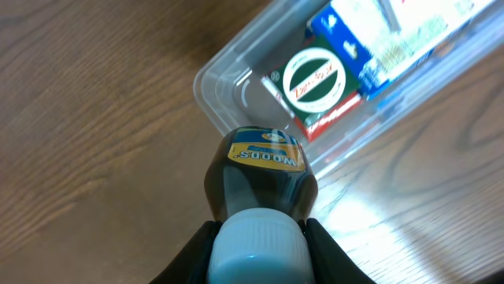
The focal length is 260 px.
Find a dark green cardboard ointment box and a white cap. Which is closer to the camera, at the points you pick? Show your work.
Dark green cardboard ointment box: at (312, 85), depth ≈ 24.0 cm
White cap: at (260, 252), depth ≈ 6.8 cm
Compare the depths: 6.8 < 24.0
Answer: white cap
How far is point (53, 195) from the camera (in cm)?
35.6
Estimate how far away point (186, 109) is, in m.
0.318
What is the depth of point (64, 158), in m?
0.347
